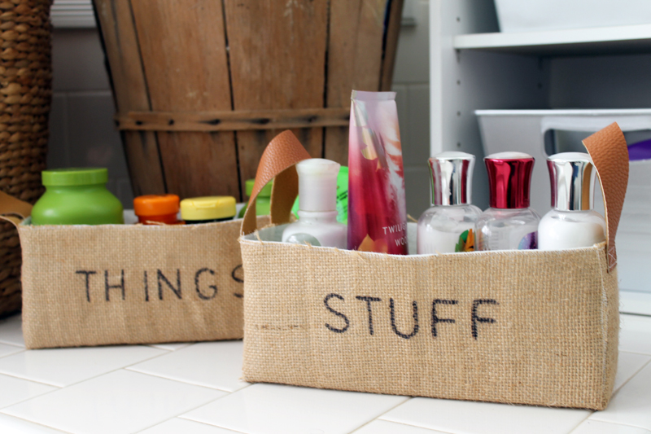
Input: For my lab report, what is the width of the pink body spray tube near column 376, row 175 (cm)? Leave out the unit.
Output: 4.9
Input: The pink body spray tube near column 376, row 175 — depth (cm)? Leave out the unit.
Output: 83.9
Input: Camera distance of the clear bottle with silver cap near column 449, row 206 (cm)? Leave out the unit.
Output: 84.5
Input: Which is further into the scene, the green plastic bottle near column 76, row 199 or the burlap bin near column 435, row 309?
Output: green plastic bottle
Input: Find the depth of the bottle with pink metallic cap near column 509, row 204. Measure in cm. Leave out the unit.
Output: 82.7
